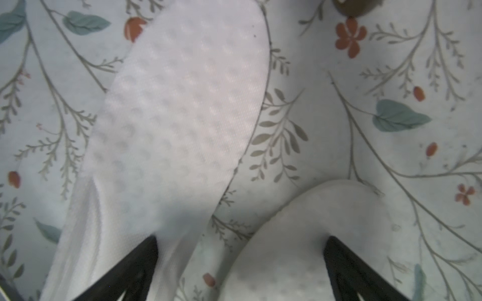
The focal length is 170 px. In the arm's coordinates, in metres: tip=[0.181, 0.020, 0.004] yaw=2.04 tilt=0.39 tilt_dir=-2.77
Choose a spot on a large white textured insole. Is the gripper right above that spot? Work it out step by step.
Large white textured insole: pixel (178, 116)
Going straight down, the gripper lands at: (241, 245)
Offset right in the image ≈ -0.032 m
Offset up in the image ≈ 0.067 m
Image right, in the arm's axes = (cos(yaw), sin(yaw)) = (cos(2.04), sin(2.04)) = (-0.452, 0.892)
Image up, in the arm's axes = (-sin(yaw), cos(yaw)) = (-0.892, -0.452)
Move = offset right × image right + offset up × image up = -0.032 × (-0.452, 0.892) + 0.067 × (-0.892, -0.452) = (-0.045, -0.059) m
Target = tip + move = (0.181, 0.020) + (-0.045, -0.059) = (0.136, -0.039) m
Length of the move = √((-0.045)² + (-0.059)²) = 0.074 m
Lined up (within 0.02 m)? 0.074 ≥ 0.02, so no
